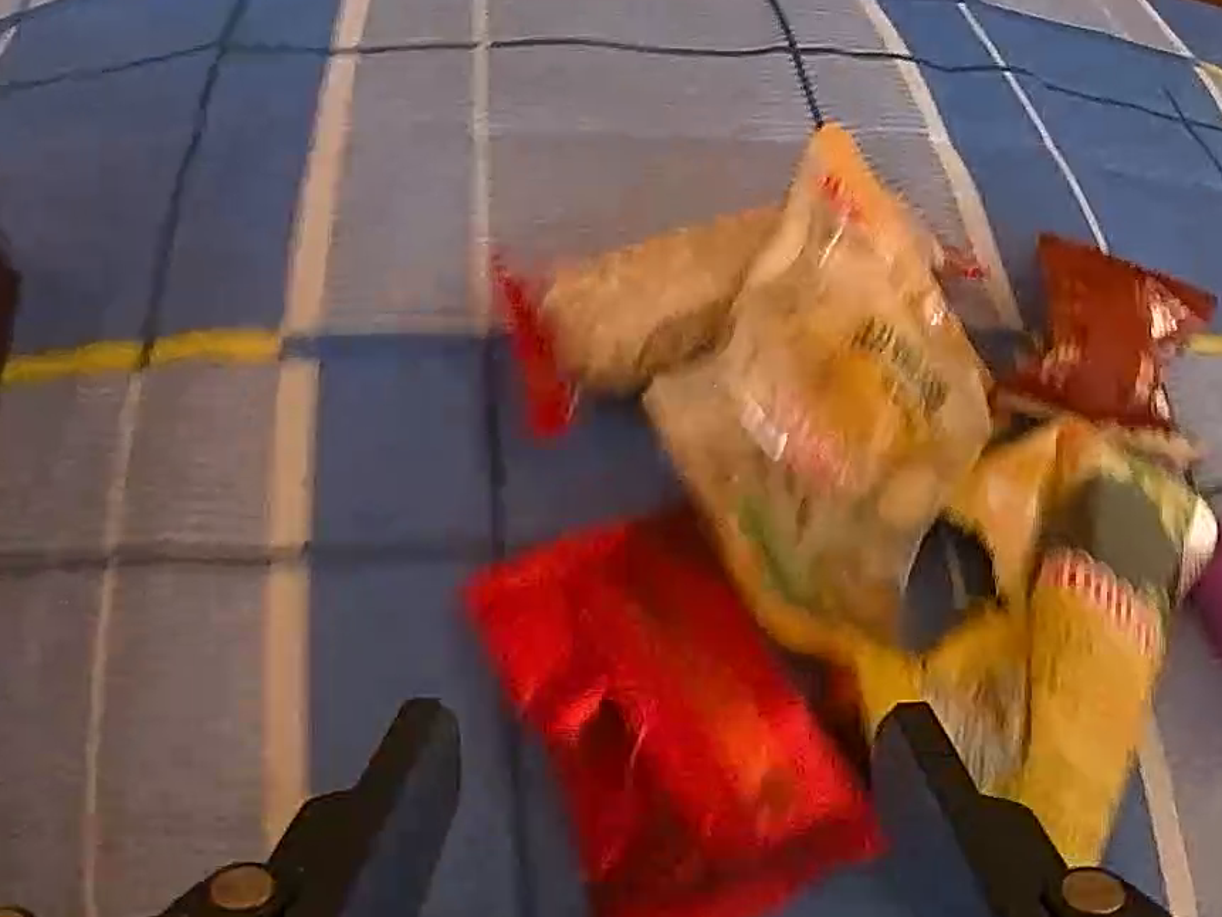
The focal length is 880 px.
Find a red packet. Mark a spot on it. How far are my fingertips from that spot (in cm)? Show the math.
Where the fingertips would meet: pixel (660, 712), depth ~ 13.1 cm
Red packet: pixel (706, 787), depth ~ 13.2 cm
Ahead = object depth - fingertip depth = 13.2 - 13.1 = 0.1 cm
Right of the fingertips ~ 0.7 cm
Down from the fingertips ~ 1.3 cm
Straight-line distance = sqrt(ahead**2 + right**2 + down**2) = sqrt(0.1**2 + 0.7**2 + 1.3**2) = 1.5 cm
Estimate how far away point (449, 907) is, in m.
0.133
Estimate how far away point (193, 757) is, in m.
0.136
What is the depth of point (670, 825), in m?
0.131
